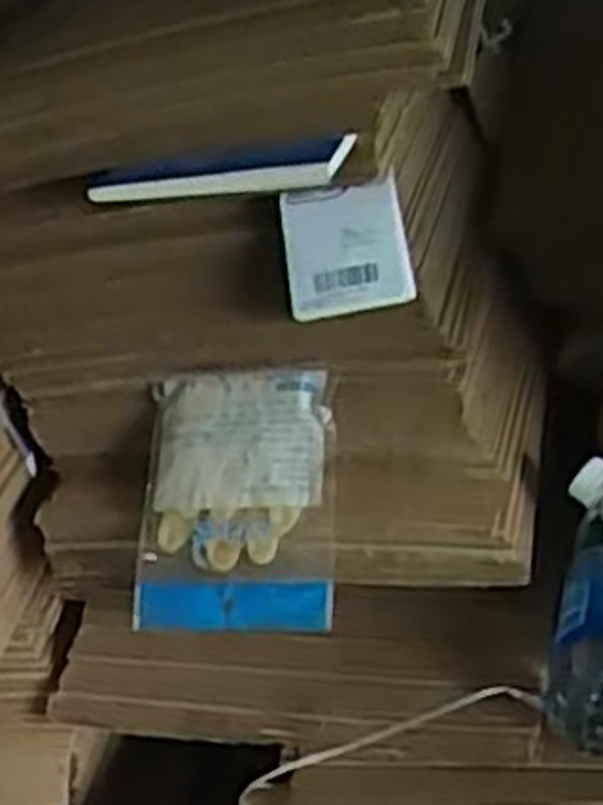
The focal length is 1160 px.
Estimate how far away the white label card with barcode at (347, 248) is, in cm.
76.4
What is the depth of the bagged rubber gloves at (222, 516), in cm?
79.4
